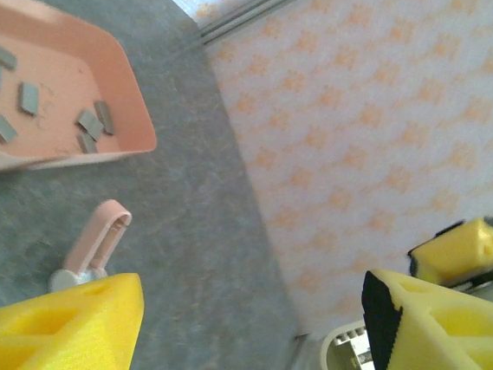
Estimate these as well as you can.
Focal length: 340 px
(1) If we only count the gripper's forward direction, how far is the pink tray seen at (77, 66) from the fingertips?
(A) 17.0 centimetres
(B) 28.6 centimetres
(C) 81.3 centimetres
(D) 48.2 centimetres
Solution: B
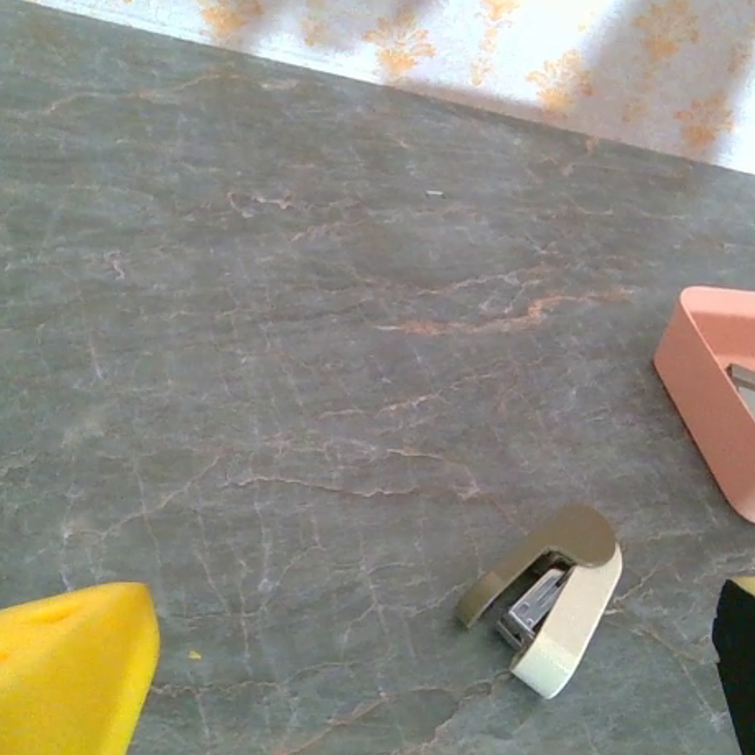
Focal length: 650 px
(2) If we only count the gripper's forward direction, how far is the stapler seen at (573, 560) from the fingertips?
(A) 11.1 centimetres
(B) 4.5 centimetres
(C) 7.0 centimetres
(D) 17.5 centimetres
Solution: A
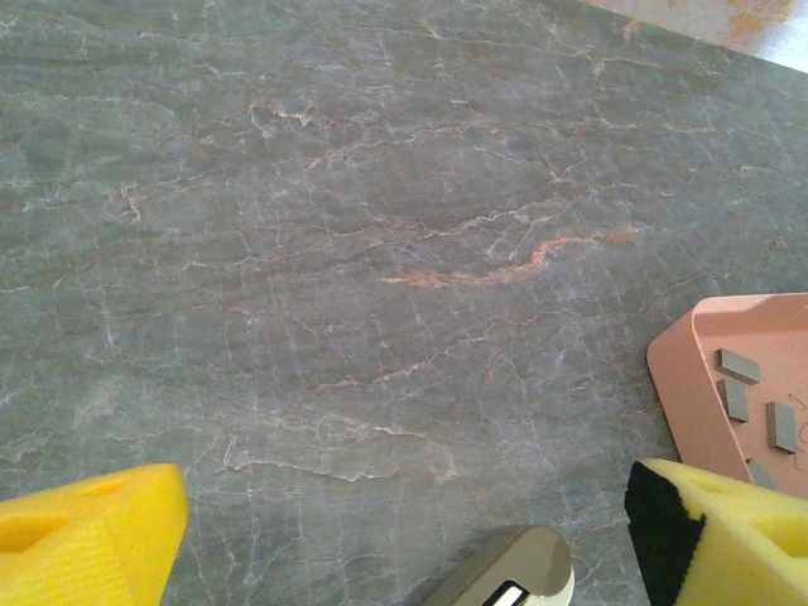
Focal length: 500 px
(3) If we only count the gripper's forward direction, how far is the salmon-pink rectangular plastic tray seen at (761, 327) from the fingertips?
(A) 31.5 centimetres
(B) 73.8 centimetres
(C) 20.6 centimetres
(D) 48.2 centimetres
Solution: C
